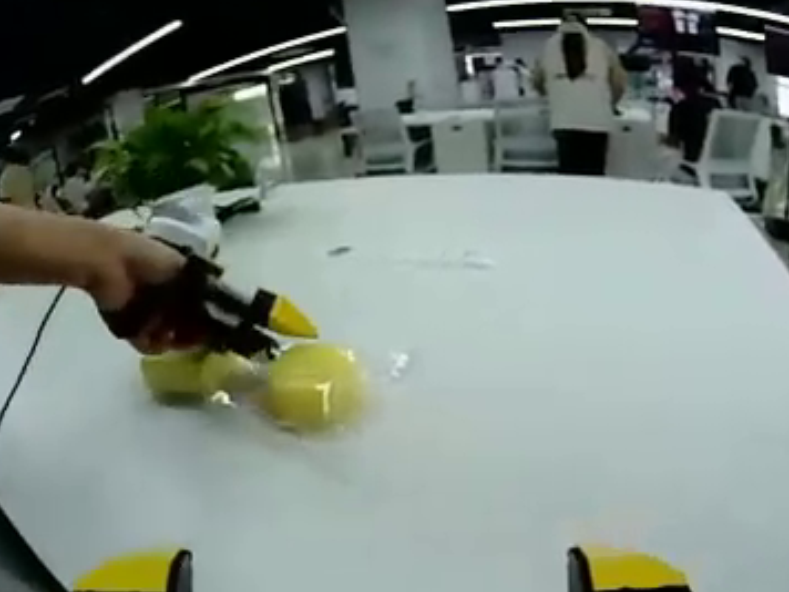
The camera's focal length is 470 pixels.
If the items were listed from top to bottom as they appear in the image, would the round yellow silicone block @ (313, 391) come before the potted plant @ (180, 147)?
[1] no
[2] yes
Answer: 1
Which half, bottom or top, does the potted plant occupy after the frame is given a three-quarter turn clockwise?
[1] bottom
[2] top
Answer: 1
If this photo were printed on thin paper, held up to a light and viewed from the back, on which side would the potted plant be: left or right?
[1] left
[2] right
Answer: 2
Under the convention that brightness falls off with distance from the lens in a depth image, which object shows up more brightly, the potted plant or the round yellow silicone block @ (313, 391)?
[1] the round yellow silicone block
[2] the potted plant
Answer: 1
